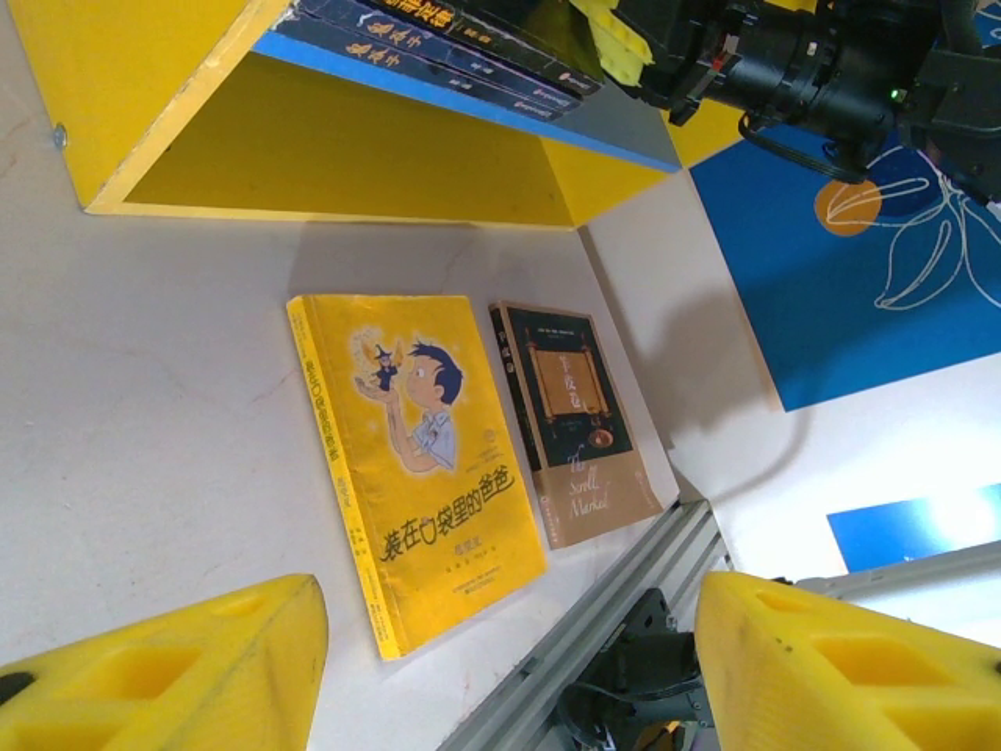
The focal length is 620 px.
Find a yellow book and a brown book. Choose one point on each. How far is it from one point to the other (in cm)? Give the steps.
Yellow book: at (432, 496), depth ≈ 38.0 cm
Brown book: at (588, 473), depth ≈ 53.4 cm
Difference in the image plane ≈ 11.9 cm
Depth difference = 53.4 − 38.0 = 15.4 cm
Distance = √(difference in the image plane² + depth difference²) = √(11.9² + 15.4²) = 19.5 cm
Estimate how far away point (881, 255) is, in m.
0.624
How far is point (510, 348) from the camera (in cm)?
51.3
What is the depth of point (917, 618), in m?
0.356
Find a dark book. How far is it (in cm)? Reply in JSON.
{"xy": [543, 93], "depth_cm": 34.0}
